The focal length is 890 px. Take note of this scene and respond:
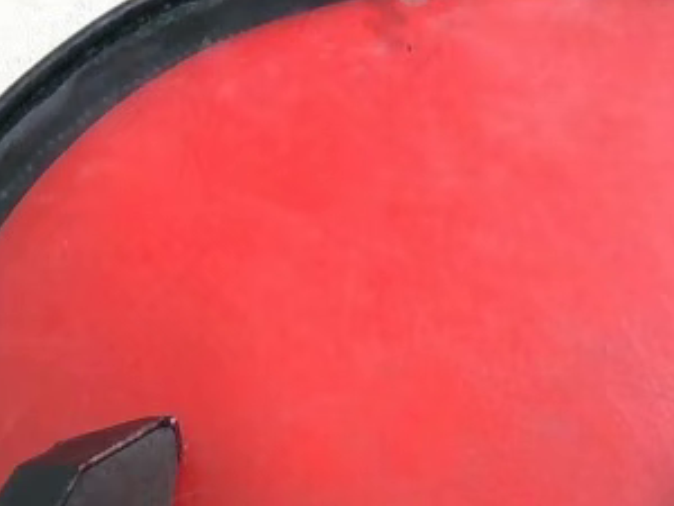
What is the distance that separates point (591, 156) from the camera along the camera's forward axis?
124 millimetres

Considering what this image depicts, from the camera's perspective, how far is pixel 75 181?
0.417 feet

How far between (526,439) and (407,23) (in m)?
0.068

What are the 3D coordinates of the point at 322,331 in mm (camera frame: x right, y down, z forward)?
(-2, 10, 113)

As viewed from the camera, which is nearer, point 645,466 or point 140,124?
point 645,466

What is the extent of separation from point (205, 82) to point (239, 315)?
0.039 meters

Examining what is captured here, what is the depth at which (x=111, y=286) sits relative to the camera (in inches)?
4.69

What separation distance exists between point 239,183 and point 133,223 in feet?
0.051

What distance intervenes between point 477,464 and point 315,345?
25mm

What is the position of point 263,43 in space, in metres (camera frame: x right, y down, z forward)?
(-0.011, -0.031, 0.138)

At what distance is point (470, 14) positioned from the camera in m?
0.138

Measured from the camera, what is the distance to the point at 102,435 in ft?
0.311

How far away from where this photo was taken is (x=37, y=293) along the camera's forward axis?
0.119m

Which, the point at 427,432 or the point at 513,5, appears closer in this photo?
the point at 427,432

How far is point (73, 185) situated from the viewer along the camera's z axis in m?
0.127

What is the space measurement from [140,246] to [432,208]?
4.0 centimetres

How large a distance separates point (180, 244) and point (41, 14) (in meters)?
0.073

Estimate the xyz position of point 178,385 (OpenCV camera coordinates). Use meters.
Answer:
(-0.020, 0.017, 0.111)

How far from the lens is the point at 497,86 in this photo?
5.16 inches

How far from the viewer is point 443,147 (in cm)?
12.7
